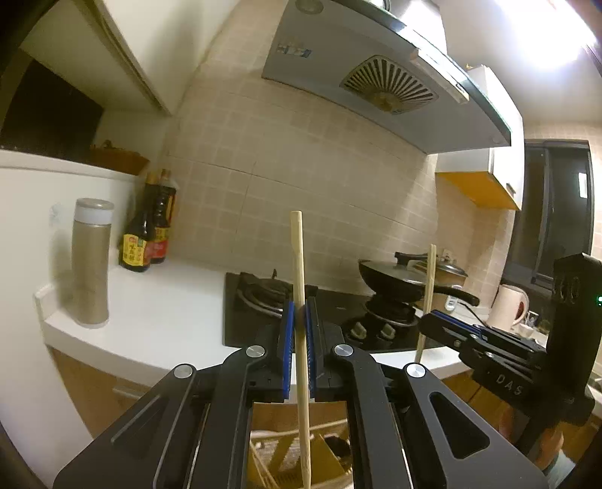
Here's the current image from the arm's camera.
Tell me the distance from the camera to the spot at pixel (169, 90). 508 mm
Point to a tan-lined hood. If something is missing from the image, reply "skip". skip
Give a pixel on a range hood, and its distance along the optical axis in mm. If something is missing from the image, reply "skip". (376, 83), 601 mm
